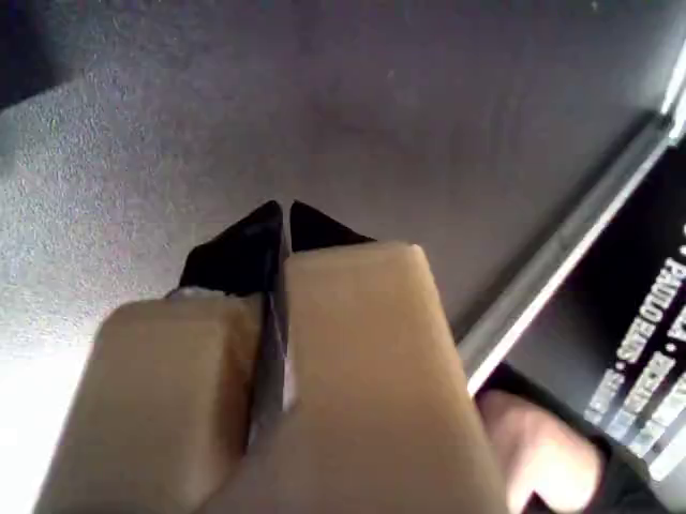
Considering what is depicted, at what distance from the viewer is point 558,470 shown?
69.8 cm

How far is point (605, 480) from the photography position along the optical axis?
0.714m

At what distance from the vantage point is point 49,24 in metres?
0.167
